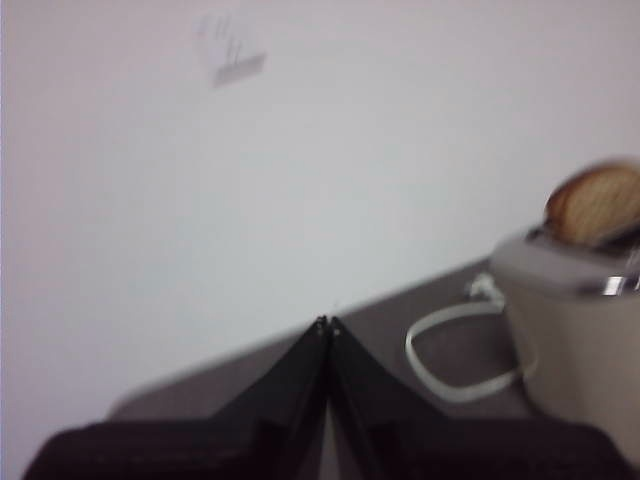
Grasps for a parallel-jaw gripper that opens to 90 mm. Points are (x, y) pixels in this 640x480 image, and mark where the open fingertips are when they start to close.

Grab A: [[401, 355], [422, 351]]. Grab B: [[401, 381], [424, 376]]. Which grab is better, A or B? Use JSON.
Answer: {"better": "A", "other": "slips"}

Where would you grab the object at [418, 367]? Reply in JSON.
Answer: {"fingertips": [[401, 351], [421, 348]]}

